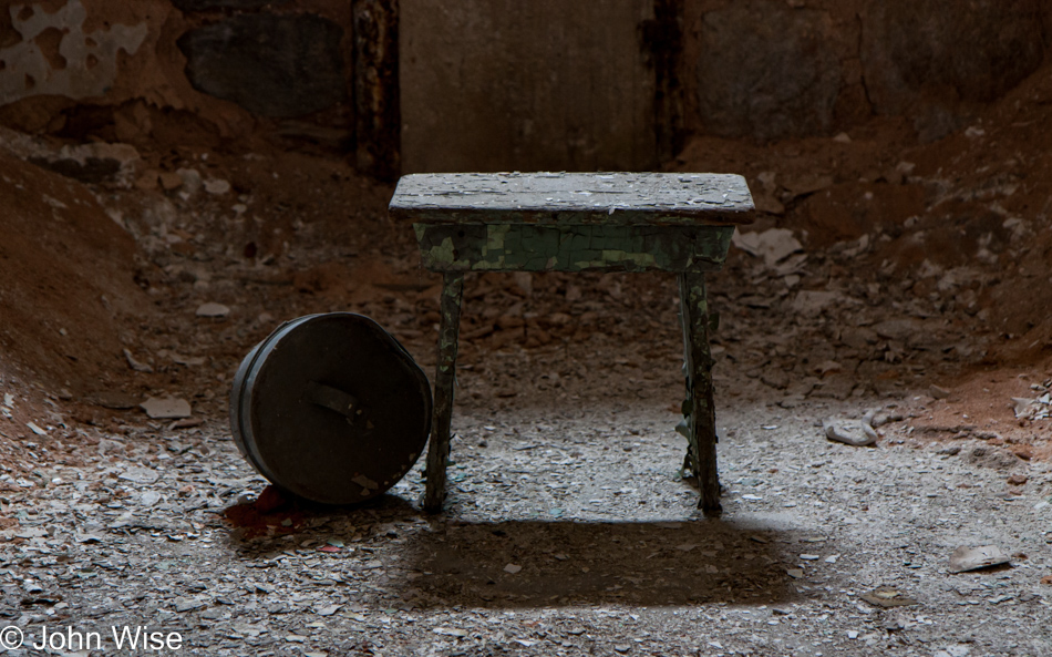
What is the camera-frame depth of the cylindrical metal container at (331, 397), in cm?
311.9
